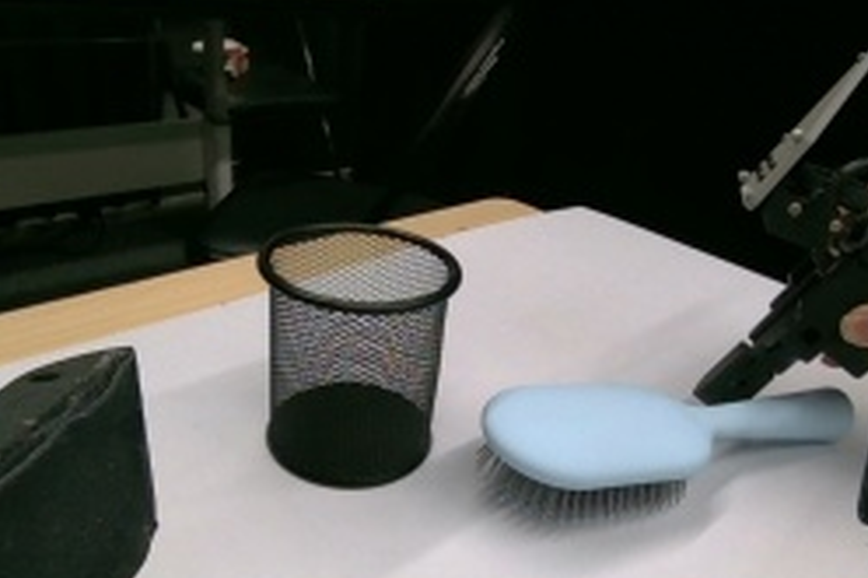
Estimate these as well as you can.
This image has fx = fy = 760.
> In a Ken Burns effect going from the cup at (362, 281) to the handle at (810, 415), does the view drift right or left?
right
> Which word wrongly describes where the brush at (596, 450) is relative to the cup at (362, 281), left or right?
left
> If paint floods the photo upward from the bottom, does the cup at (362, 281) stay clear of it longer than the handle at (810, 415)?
yes
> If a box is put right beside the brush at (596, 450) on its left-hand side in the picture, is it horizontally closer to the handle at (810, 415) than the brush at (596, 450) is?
no
